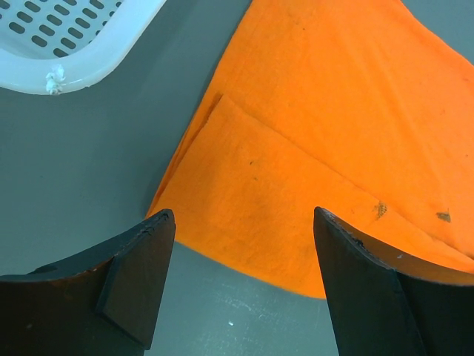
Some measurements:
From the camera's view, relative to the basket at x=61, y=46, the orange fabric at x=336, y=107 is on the right.
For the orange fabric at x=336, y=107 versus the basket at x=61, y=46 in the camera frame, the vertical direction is down.
